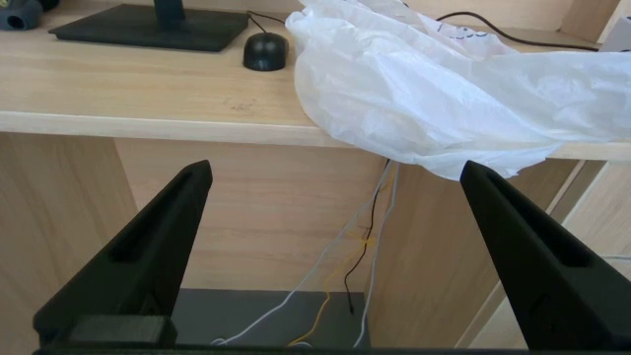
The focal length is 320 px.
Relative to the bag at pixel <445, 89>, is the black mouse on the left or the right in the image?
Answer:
left
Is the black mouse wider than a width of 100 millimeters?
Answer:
no
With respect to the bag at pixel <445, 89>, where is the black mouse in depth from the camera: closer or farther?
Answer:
farther
